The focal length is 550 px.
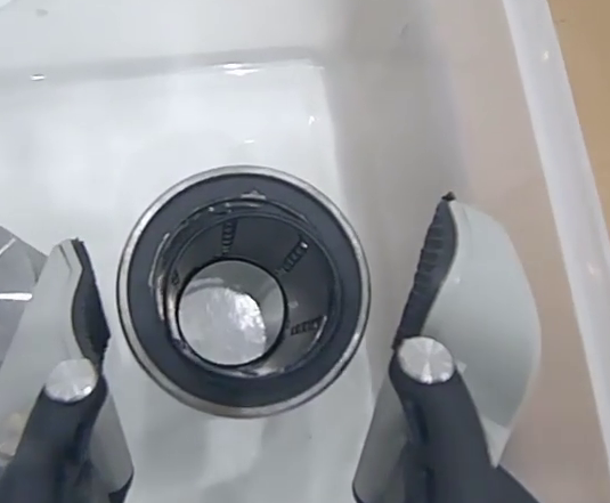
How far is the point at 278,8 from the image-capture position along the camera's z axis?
173mm

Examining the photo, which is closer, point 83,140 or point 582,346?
point 582,346

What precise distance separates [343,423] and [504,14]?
0.128 meters

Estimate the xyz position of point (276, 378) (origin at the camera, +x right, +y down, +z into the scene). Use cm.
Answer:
(-0.7, 2.5, 10.8)

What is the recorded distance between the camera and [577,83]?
213mm

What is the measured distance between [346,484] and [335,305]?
8.8 cm

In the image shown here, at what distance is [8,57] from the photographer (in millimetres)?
171

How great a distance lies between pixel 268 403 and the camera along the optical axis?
4.19 inches

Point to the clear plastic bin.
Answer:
(527, 35)

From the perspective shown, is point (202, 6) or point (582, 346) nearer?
point (582, 346)

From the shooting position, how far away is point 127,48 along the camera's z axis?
7.04 inches

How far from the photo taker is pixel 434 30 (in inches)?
5.05

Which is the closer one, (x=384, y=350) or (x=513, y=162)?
(x=513, y=162)

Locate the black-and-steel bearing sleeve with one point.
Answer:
[299, 281]

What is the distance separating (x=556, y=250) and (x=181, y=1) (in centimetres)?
12.9

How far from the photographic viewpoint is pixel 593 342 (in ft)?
0.304

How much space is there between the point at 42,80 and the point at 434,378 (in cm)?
16.8

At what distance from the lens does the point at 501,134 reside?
108 mm

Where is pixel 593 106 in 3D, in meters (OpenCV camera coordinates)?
(0.110, -0.055, 0.212)
